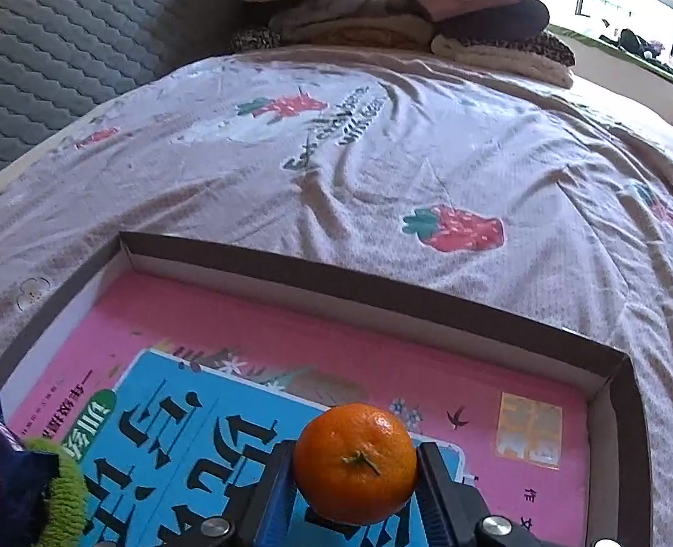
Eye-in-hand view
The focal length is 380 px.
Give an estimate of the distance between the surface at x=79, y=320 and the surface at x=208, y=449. I'd say 130 mm.
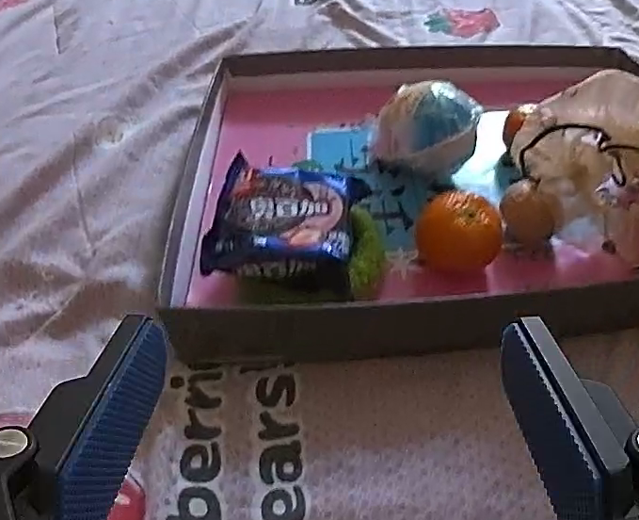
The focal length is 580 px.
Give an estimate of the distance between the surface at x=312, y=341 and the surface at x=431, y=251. I'd say 68 mm.
